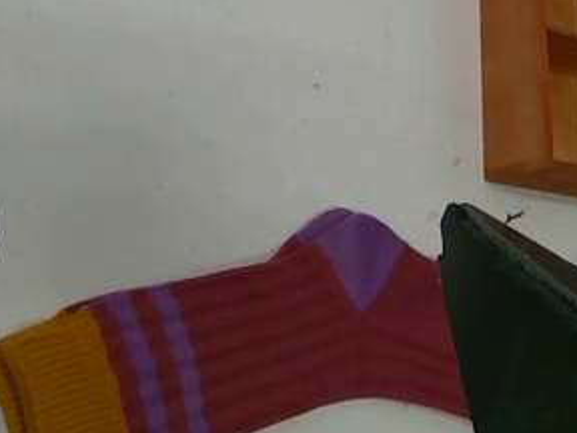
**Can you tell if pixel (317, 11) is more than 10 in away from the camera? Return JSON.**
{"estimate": true}

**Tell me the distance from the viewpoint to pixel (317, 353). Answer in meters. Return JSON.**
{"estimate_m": 0.404}

